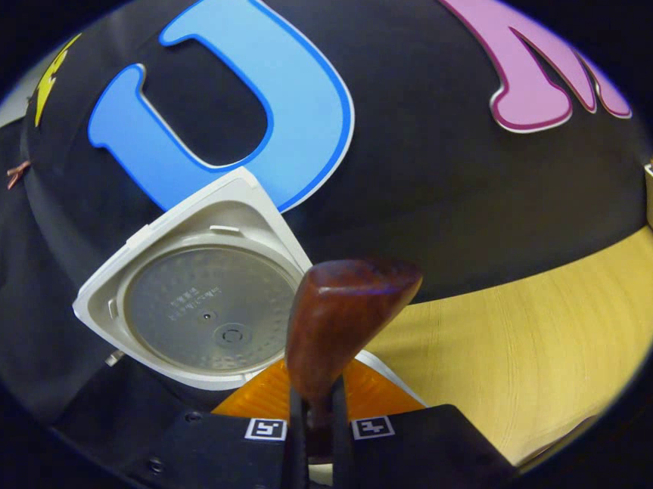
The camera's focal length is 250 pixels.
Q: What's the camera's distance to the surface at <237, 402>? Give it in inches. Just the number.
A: 3.0
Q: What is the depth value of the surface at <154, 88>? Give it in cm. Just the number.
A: 14.4
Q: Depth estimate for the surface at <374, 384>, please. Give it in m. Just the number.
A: 0.094
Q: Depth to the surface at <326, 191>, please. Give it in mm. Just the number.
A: 237
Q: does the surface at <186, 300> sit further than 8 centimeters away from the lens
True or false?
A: true
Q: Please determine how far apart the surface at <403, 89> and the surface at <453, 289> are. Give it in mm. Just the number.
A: 361
